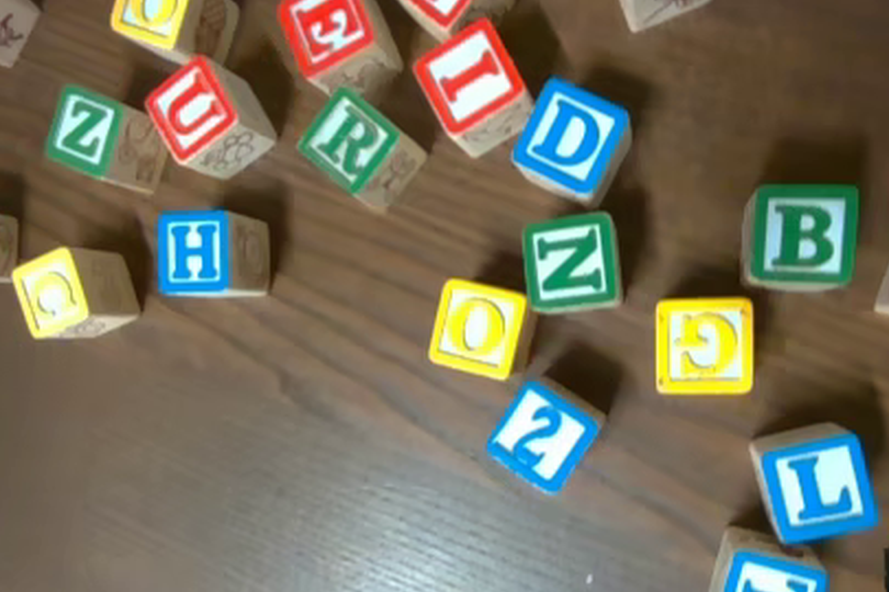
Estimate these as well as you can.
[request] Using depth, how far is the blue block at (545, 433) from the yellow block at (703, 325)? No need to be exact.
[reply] 6 centimetres.
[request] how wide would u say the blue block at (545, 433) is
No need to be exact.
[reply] 3 centimetres.
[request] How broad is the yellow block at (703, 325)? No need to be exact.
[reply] 3 centimetres.
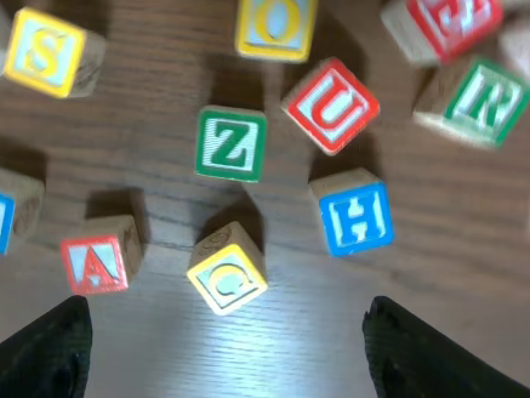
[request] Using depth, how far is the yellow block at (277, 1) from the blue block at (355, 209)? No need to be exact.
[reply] 10 centimetres.
